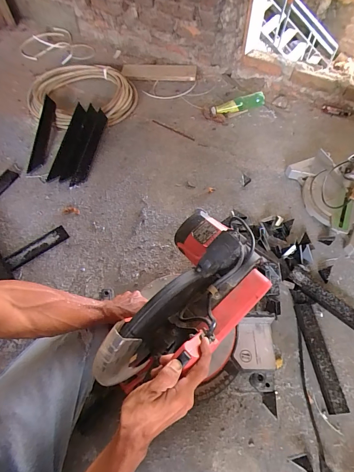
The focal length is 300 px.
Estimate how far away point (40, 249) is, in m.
0.919
